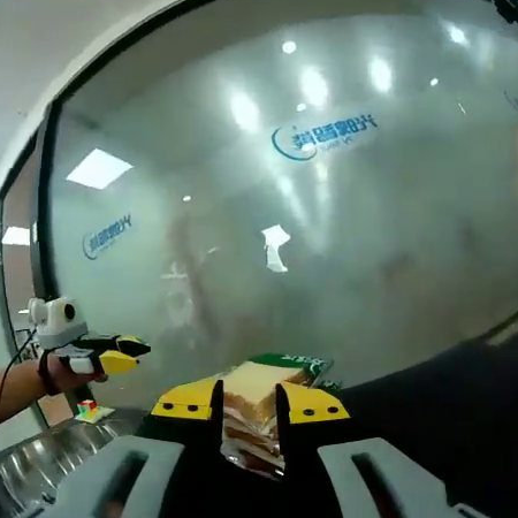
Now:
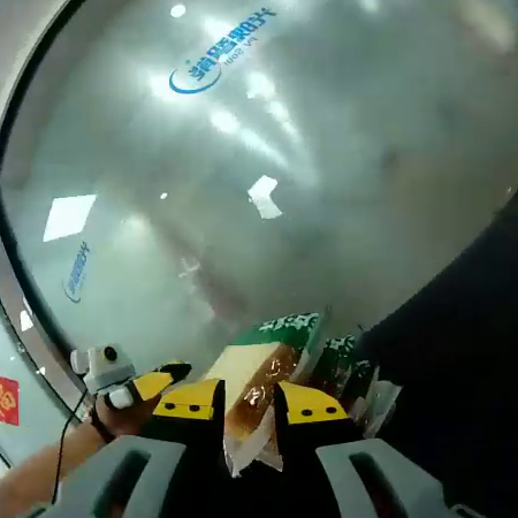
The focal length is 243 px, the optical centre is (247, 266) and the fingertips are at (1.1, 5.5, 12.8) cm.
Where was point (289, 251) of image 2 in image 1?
[277, 298]
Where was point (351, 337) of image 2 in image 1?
[337, 383]
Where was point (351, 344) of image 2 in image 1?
[336, 387]
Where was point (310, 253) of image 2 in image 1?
[294, 308]
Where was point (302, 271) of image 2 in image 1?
[281, 320]
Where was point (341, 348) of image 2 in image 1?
[330, 387]
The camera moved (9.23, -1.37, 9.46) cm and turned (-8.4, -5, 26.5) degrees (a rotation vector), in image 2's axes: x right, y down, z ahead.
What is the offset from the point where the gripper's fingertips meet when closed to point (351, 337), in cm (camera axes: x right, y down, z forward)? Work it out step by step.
In image 1: (337, 383)
Lens distortion: too large to triangulate
Estimated depth ≈ 15.7 cm
Right of the camera ≈ 7.4 cm
Down from the camera ≈ 5.1 cm
From the fingertips = (right, down, depth) - fingertips = (7.4, 5.1, 15.7) - (1.1, 5.5, 12.8) = (6.3, -0.4, 2.9) cm
Between the fingers? no
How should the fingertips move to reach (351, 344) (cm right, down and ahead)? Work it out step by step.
In image 1: (336, 387)
Lens distortion: too large to triangulate
Estimated depth ≈ 15.4 cm
Right of the camera ≈ 7.3 cm
Down from the camera ≈ 5.5 cm
From the fingertips = (right, down, depth) - fingertips = (7.3, 5.5, 15.4) - (1.1, 5.5, 12.8) = (6.2, 0.0, 2.6) cm
Between the fingers? no
